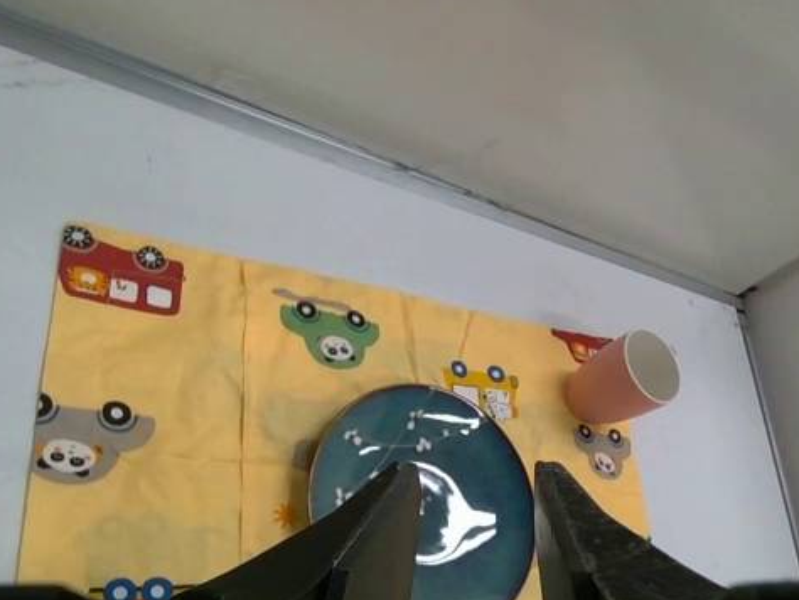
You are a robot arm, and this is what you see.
Input: Tell me which way, left or right, the TCP should go for the yellow cartoon-print placemat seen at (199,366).
Output: left
Input: Give me the fingertip distance to the blue plate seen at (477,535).
Output: 17.1in
